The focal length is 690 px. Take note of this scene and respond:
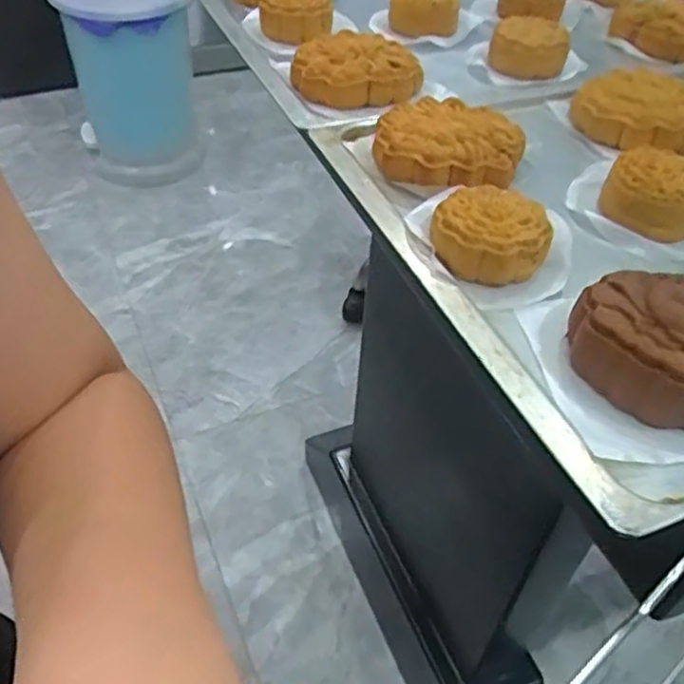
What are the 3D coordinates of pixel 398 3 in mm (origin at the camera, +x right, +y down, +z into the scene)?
(49, -291, 592)

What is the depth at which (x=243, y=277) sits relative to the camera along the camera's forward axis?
1607 mm

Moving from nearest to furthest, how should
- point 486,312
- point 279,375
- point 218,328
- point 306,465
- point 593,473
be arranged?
1. point 593,473
2. point 486,312
3. point 306,465
4. point 279,375
5. point 218,328

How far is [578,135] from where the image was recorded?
0.471m

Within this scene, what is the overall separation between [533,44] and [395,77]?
0.377 feet

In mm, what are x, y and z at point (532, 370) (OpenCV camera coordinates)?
(85, 13, 308)

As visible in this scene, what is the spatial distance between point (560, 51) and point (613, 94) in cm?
8.6

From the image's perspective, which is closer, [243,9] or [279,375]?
[243,9]

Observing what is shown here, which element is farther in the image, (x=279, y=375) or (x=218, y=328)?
(x=218, y=328)

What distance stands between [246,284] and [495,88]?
1128 mm

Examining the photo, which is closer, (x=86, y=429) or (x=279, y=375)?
(x=86, y=429)

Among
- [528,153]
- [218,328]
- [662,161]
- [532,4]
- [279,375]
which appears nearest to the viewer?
[662,161]

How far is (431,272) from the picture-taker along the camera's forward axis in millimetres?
345

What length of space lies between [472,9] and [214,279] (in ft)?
3.420

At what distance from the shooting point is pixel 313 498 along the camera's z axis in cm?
114.0

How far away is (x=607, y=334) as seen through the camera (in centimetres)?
28.8

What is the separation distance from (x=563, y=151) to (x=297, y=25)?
0.242m

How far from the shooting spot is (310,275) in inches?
59.33

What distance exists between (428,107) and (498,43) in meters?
0.150

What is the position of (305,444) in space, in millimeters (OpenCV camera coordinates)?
(-63, 175, 1182)

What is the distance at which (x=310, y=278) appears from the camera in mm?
1494

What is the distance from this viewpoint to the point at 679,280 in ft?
1.014

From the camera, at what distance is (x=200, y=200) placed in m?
1.798
